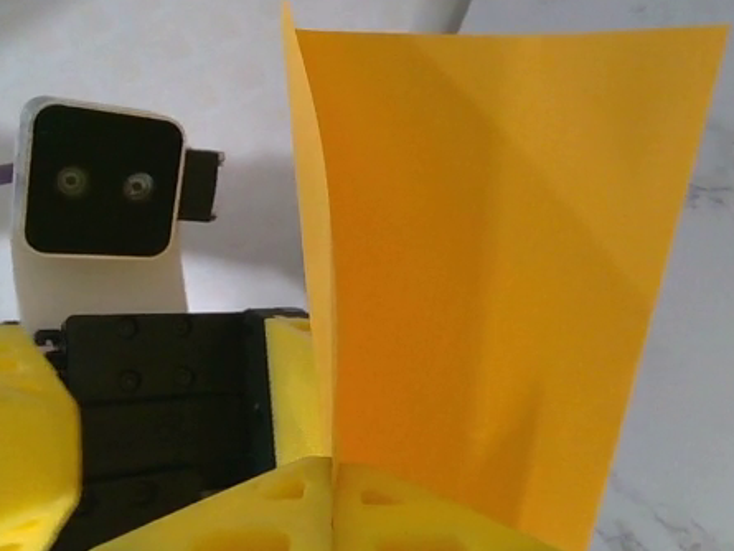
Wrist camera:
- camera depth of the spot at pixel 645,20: 34.1 cm
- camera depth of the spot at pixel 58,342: 17.8 cm
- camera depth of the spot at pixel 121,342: 17.8 cm
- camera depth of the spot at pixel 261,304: 71.7 cm
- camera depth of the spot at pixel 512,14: 48.3 cm
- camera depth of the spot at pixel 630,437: 28.3 cm
